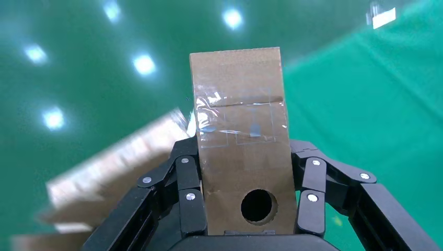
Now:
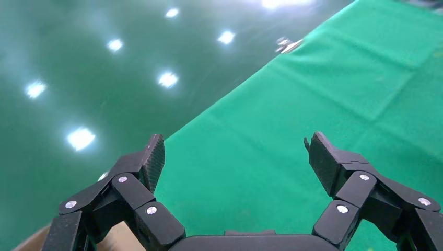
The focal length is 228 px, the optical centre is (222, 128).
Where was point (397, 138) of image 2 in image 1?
out of view
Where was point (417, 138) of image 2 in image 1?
out of view
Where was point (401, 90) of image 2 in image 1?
out of view
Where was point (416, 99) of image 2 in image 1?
out of view
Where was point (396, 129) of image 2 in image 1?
out of view
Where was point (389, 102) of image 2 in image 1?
out of view
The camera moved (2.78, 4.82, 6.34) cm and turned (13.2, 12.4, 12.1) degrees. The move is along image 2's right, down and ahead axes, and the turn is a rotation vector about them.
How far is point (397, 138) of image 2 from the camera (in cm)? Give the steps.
In image 1: out of view, so can't triangulate
Depth by eye ≈ 54.3 cm
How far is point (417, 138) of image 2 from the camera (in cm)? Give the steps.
In image 1: out of view, so can't triangulate
Depth by eye ≈ 54.5 cm
